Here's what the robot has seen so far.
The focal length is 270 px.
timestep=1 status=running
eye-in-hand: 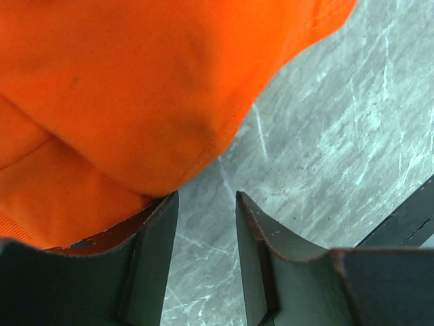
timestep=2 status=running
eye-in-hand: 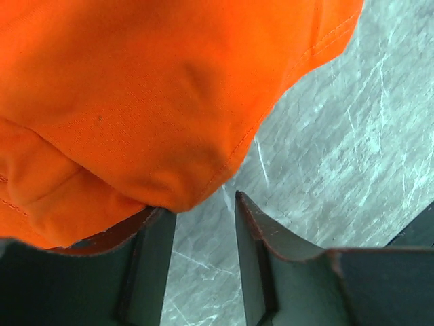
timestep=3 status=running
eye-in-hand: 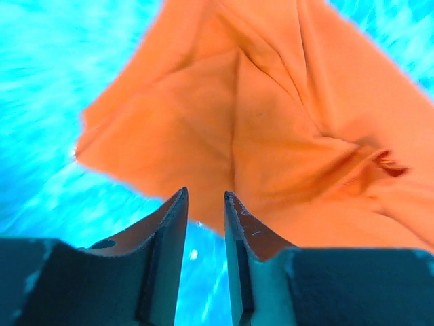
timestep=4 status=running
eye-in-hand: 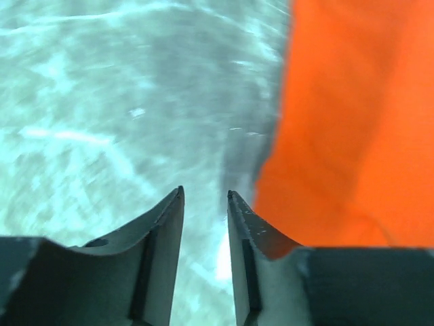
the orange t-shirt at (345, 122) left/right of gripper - right
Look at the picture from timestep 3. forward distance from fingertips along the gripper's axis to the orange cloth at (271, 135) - 3 inches
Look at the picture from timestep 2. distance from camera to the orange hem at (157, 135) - 5 inches
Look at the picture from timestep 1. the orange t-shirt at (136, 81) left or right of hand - left
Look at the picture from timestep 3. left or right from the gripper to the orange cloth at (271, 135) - right
